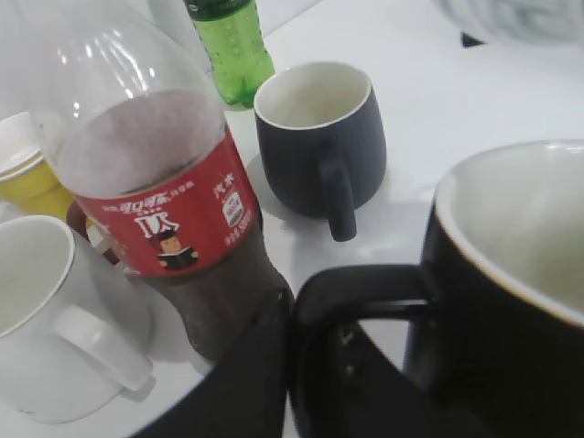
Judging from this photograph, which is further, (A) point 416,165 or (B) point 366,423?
(A) point 416,165

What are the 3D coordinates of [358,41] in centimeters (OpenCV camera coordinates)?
(7.3, -19.5, 49.2)

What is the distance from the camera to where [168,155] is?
14.4 centimetres

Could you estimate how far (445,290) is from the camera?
0.083 meters

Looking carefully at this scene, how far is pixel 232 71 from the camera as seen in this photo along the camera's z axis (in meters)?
0.427

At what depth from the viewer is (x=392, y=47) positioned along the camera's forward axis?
0.470m

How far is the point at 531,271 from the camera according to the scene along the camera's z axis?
0.130 meters

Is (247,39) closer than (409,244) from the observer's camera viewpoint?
No

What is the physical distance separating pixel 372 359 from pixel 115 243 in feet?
0.374

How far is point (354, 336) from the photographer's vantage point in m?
0.092

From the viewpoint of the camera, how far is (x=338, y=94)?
33.2 centimetres

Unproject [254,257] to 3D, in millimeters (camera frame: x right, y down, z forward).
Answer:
(-16, 17, 200)

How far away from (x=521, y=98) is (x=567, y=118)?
0.136 feet

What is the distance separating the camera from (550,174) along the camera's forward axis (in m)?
0.119

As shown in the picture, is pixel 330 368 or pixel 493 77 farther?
pixel 493 77

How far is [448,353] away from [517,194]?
58 millimetres

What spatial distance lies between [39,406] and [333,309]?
0.756 ft

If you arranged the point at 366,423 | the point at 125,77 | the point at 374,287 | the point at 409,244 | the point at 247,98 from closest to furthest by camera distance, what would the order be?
the point at 366,423, the point at 374,287, the point at 125,77, the point at 409,244, the point at 247,98

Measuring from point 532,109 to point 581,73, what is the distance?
6.3 cm

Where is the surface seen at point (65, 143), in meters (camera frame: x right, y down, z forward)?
(-0.073, -0.024, 0.145)

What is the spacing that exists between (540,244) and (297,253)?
19.6 cm

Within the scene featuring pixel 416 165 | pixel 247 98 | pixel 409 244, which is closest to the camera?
pixel 409 244

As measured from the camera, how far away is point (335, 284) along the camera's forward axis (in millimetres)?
88
